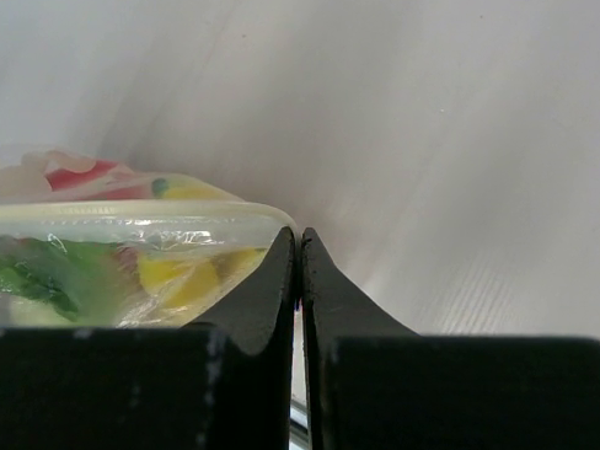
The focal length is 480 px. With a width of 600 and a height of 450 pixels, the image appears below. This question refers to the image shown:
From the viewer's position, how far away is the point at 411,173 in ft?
1.175

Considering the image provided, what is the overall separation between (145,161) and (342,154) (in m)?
0.166

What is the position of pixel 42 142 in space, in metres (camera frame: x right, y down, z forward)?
(-0.230, -0.074, 0.425)

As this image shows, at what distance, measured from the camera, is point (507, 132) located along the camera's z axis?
1.133ft

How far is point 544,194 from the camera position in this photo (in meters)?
0.338

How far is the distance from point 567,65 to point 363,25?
0.498ft

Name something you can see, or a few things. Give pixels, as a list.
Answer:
- bag [73, 239]

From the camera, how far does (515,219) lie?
0.341m

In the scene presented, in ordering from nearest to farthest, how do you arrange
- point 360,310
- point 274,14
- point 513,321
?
point 360,310
point 513,321
point 274,14

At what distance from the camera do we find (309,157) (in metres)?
0.375

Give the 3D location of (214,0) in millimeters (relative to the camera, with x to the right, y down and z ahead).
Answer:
(-72, -190, 399)

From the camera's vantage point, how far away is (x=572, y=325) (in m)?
0.330

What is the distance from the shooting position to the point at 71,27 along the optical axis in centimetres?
42.6

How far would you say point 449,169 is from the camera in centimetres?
35.2

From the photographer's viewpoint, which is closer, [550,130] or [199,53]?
[550,130]

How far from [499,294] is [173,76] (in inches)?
12.20

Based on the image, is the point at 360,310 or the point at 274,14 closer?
the point at 360,310

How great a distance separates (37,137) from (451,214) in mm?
362
